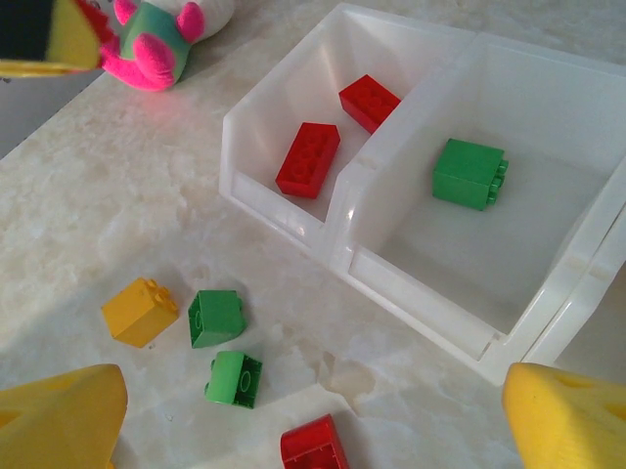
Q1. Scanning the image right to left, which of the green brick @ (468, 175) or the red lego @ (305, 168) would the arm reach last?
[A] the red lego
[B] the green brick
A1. A

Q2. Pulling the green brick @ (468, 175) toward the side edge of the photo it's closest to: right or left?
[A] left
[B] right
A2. B

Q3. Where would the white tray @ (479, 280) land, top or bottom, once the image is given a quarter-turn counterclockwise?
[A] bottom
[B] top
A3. B

